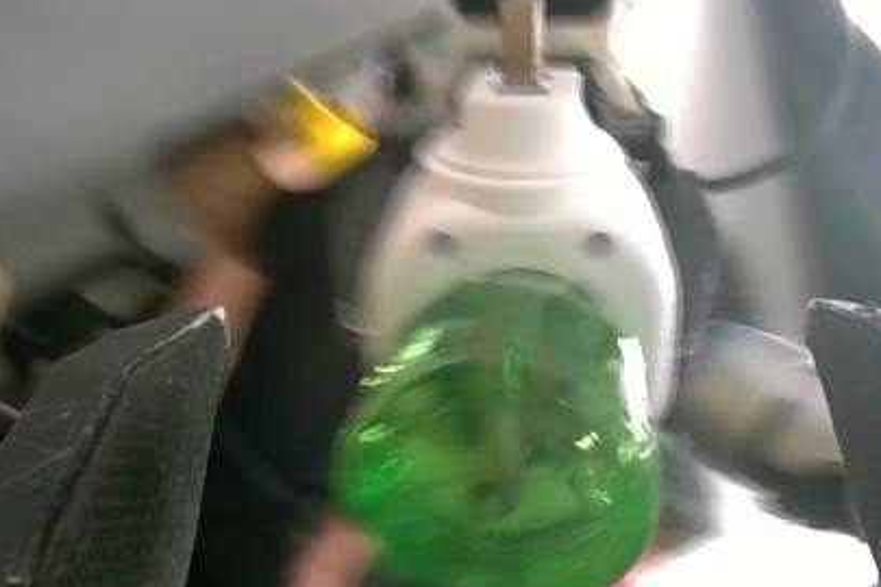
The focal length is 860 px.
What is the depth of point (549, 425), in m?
0.12
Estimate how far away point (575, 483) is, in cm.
11.6
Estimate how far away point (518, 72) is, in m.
0.16
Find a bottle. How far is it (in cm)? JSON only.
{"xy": [497, 453], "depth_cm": 11.8}
